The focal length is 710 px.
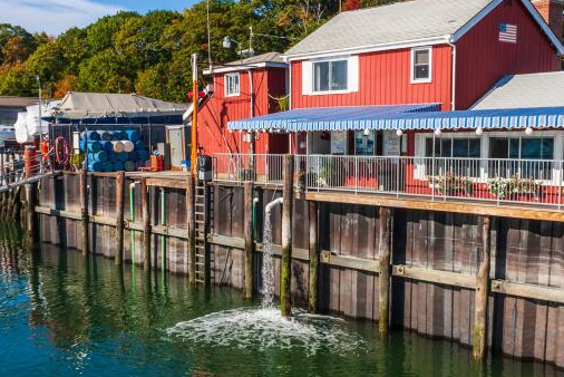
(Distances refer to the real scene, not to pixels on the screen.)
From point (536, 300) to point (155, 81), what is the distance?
65.4 m

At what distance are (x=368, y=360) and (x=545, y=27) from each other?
693 inches

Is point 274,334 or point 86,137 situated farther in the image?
point 86,137

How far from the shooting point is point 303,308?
24.3 metres

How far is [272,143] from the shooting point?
34385 mm

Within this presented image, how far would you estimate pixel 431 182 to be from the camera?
22.0m

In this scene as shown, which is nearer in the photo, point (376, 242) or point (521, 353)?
point (521, 353)

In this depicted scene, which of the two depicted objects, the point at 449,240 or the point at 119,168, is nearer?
the point at 449,240

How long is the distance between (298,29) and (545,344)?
63.7m

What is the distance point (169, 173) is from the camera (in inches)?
1528

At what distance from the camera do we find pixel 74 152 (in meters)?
39.7

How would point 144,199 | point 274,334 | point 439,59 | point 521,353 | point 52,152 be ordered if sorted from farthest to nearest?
point 52,152, point 144,199, point 439,59, point 274,334, point 521,353

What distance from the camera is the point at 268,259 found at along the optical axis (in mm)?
25690

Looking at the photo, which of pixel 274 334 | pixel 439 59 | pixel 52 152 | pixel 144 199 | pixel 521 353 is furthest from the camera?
pixel 52 152

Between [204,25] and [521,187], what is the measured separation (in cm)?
6347

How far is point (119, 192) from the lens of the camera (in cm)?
3314

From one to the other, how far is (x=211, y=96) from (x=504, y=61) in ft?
54.1

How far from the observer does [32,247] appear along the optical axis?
3892 cm

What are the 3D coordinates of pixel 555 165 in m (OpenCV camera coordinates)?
(8.60, -0.72, 22.09)

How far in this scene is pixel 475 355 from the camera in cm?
1890

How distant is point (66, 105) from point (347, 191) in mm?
33156

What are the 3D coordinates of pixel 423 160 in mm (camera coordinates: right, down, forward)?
(5105, -1026, 25533)

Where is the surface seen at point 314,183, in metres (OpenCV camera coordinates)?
(1.18, -0.18, 25.19)
